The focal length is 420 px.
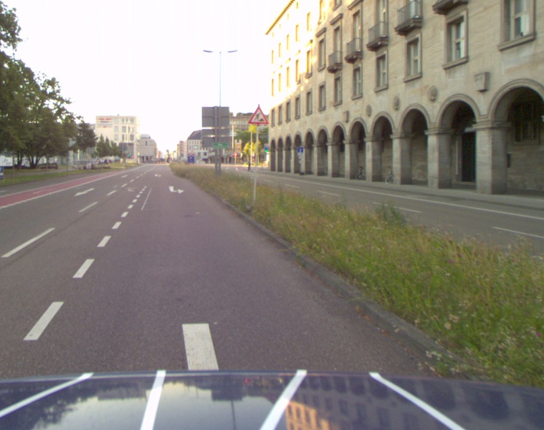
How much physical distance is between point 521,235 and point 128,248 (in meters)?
9.15

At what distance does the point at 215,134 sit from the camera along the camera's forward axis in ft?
93.9

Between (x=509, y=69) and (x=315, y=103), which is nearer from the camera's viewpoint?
(x=509, y=69)

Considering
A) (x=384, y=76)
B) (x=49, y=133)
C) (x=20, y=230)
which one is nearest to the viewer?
(x=20, y=230)

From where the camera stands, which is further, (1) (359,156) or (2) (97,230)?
(1) (359,156)

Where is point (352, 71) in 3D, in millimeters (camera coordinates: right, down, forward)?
(5801, -11452, 34482)

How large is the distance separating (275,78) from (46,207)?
4725 cm

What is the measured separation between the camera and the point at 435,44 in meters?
24.8

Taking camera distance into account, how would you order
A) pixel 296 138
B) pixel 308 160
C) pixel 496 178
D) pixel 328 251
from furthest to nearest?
1. pixel 296 138
2. pixel 308 160
3. pixel 496 178
4. pixel 328 251

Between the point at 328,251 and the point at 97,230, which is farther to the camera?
the point at 97,230

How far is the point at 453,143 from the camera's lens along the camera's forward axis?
2991 cm

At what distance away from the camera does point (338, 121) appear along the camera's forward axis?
37.7 metres

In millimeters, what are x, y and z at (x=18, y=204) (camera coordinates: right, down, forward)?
(-9960, -308, 14486)

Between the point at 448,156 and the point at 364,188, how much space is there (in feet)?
16.9

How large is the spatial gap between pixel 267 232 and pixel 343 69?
1205 inches

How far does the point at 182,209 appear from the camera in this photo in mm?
13593

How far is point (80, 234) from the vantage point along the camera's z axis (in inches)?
347

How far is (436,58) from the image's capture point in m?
24.9

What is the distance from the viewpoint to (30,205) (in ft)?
46.7

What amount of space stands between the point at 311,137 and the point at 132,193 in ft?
95.6

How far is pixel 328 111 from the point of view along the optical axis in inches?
1557

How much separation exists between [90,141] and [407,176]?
44.2 meters

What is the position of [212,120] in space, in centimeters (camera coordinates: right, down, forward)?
(-436, -663, 2844)
